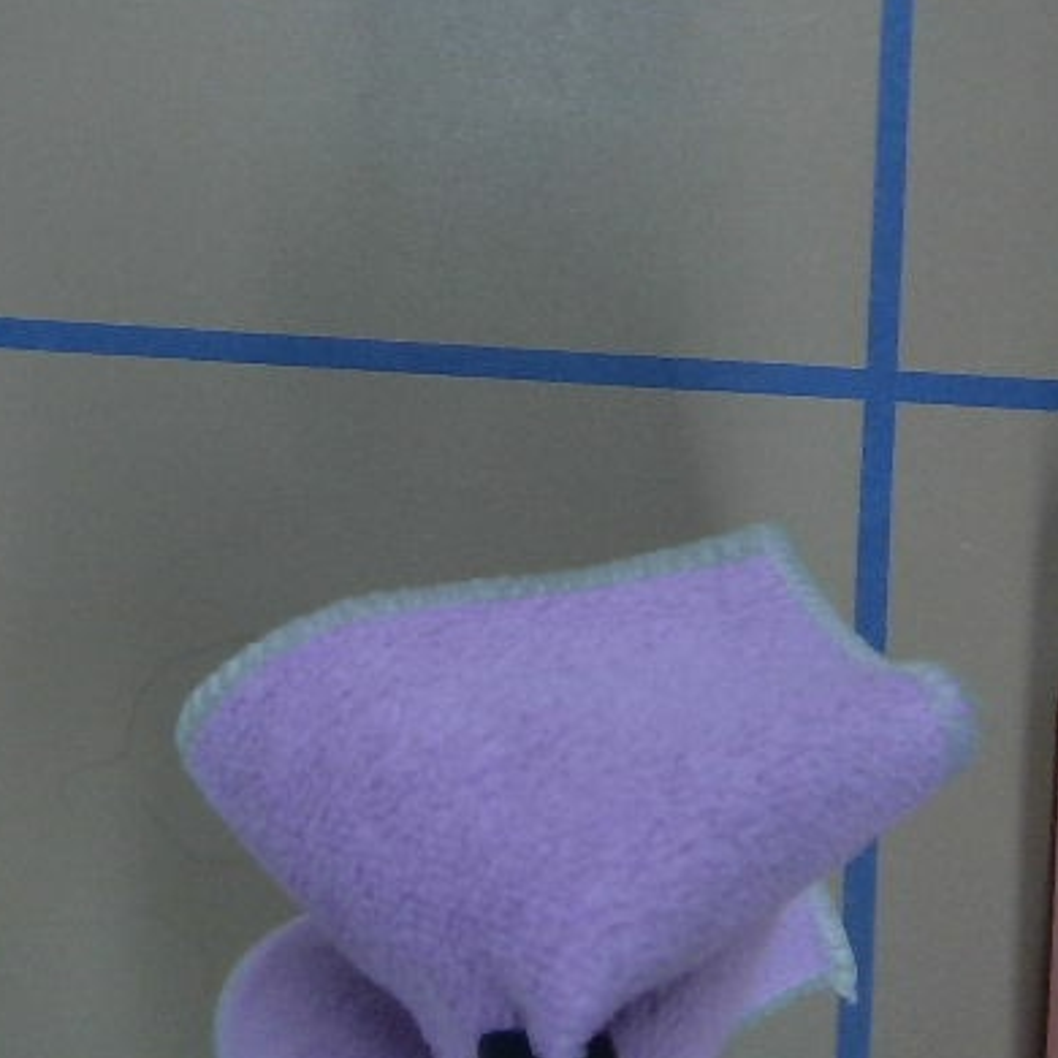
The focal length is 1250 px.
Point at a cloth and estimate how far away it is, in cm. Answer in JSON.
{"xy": [573, 793], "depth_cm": 17.0}
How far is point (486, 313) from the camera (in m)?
0.405
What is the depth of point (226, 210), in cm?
41.2
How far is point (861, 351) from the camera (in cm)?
40.0
